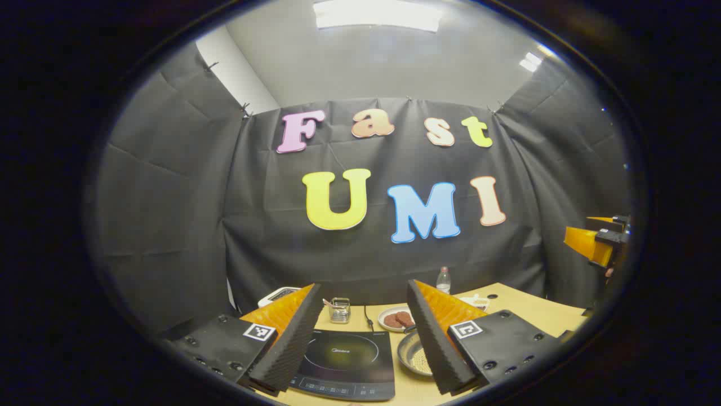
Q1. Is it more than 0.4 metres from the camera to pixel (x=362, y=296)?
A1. Yes

